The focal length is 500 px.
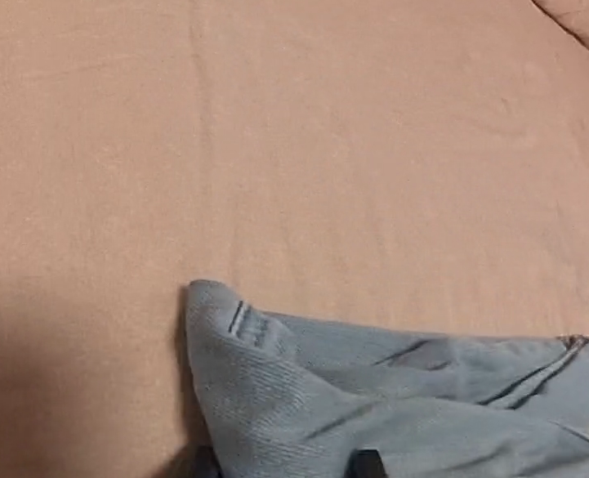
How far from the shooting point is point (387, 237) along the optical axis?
17.6 cm

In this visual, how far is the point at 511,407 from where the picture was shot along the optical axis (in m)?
0.165

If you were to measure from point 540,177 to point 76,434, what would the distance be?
1.007 ft

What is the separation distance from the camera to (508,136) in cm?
29.5

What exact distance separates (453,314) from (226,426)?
110 mm

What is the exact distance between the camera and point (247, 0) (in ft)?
0.636

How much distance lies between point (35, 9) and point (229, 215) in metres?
0.093

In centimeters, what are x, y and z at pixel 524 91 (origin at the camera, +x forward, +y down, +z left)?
(36.2, -12.6, -18.1)

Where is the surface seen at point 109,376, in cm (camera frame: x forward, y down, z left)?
(10.1, 2.9, 4.1)

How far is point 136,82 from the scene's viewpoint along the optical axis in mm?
142

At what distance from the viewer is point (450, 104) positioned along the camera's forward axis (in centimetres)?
26.1

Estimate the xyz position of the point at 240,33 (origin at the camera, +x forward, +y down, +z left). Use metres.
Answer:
(0.180, -0.079, 0.020)

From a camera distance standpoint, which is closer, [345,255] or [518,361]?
[345,255]

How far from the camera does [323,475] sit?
0.340ft

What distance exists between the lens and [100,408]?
0.318ft

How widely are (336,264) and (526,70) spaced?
346 mm

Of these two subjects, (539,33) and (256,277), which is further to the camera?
(539,33)

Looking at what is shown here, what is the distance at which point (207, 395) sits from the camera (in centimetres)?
10.6

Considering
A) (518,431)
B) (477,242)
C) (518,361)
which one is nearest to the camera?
(518,431)

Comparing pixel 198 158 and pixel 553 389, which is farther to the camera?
pixel 553 389

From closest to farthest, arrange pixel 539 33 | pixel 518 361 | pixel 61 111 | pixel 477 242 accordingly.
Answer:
1. pixel 61 111
2. pixel 518 361
3. pixel 477 242
4. pixel 539 33

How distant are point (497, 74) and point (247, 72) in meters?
0.241

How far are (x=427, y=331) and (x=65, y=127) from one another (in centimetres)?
13.2
